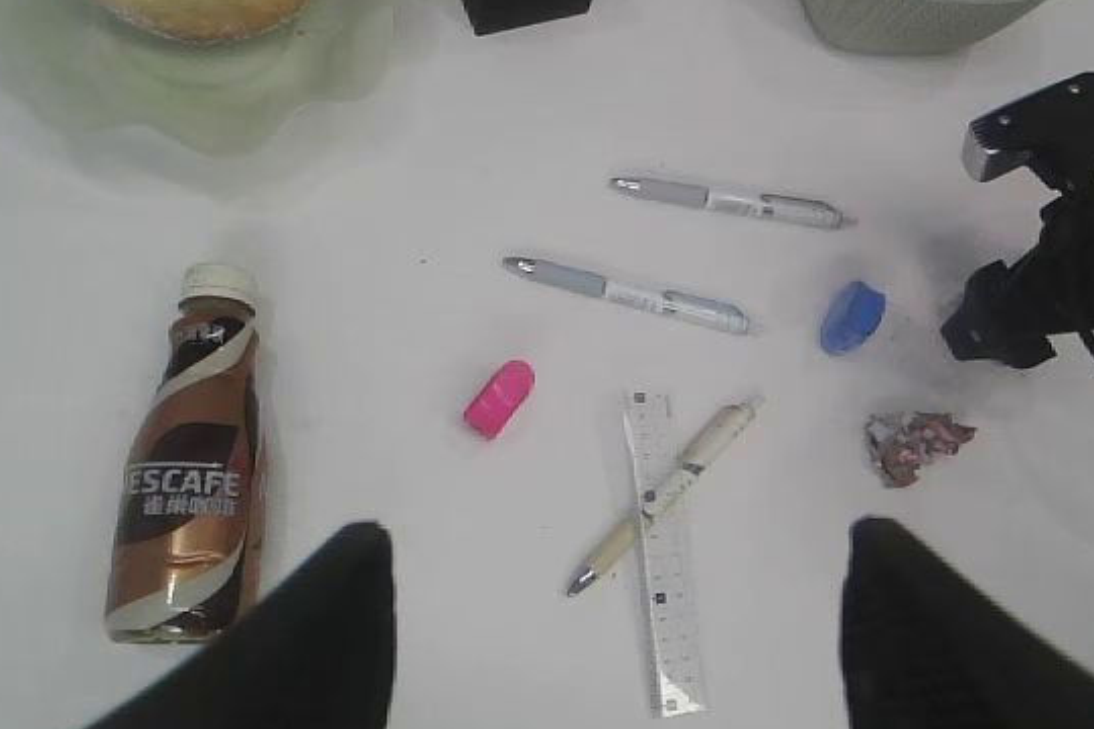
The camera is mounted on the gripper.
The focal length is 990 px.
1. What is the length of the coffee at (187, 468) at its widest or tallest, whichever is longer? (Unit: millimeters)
163 millimeters
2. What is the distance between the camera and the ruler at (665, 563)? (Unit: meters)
0.496 meters
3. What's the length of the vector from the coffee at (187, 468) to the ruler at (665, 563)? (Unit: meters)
0.227 meters
